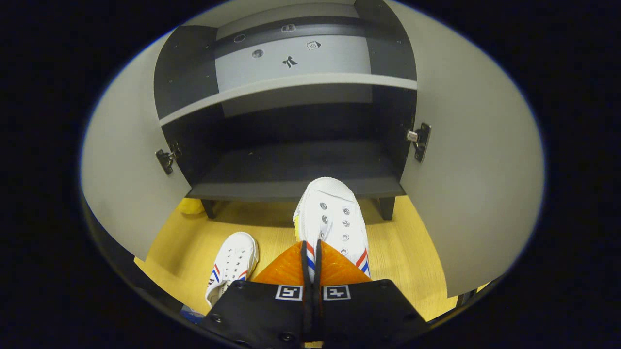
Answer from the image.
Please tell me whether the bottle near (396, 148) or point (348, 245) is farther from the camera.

Not in frame.

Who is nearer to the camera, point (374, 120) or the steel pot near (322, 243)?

Not visible.

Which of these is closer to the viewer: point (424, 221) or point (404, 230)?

Point (424, 221).

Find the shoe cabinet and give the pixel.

(291, 189)

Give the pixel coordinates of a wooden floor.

(412, 252)

